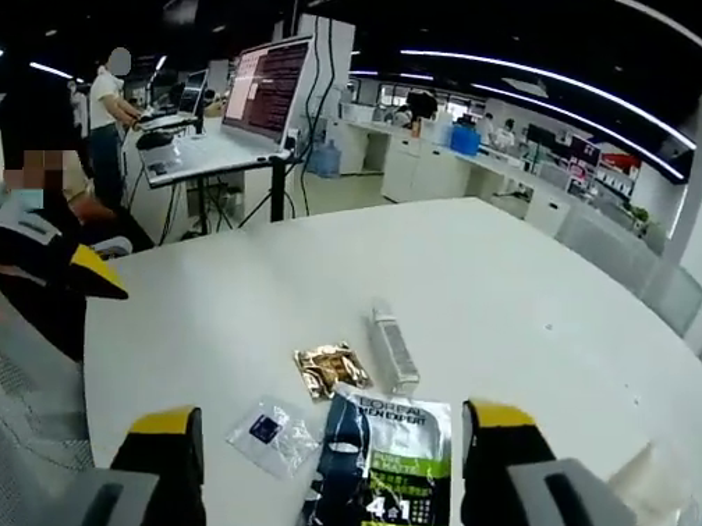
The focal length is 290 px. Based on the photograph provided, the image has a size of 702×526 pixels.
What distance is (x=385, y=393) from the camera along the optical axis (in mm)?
266

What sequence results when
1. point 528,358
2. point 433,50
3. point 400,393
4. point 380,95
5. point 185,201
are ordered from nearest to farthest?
point 400,393 < point 528,358 < point 185,201 < point 433,50 < point 380,95

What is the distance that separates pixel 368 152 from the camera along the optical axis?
374.3cm

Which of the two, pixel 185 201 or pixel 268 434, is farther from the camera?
pixel 185 201

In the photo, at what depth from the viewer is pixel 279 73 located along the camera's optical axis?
19.00 inches

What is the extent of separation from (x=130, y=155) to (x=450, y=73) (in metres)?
5.281

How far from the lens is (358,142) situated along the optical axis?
352.3 centimetres

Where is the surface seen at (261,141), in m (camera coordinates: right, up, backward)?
(-0.177, 0.249, -0.537)

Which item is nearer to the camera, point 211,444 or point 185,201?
point 211,444

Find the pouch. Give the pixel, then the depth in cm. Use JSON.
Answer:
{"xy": [379, 475], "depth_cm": 18.7}

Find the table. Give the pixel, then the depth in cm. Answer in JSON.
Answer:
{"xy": [543, 320], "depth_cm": 41.2}

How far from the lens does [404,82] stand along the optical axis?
15.545ft

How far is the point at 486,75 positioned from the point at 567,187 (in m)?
2.946

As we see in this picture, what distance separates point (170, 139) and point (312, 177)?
2919 millimetres

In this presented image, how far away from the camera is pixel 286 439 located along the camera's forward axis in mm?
207

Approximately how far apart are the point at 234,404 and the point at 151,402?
0.273 feet

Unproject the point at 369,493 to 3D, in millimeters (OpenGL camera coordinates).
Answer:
(18, -175, -173)

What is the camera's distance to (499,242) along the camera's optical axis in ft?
2.203

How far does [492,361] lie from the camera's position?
1.057ft
